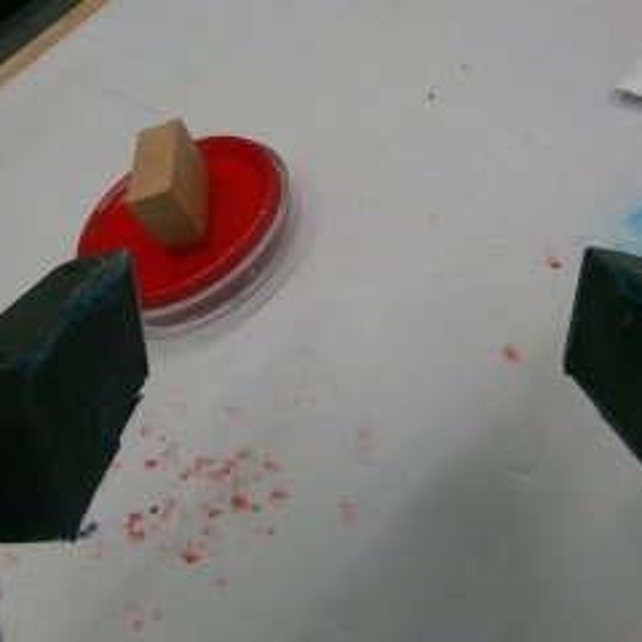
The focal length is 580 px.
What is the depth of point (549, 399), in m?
0.13
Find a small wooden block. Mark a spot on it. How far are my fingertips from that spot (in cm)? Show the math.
Where the fingertips would meet: at (352, 296), depth ~ 10.8 cm
Small wooden block: at (167, 199), depth ~ 16.6 cm
Forward = object depth - fingertip depth = 16.6 - 10.8 = 5.8 cm
Right of the fingertips ~ -5.0 cm
Down from the fingertips ~ -3.0 cm
Straight-line distance = sqrt(forward**2 + right**2 + down**2) = sqrt(5.8**2 + (-5.0)**2 + (-3.0)**2) = 8.2 cm
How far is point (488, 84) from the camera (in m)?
0.20
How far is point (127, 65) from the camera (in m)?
0.31
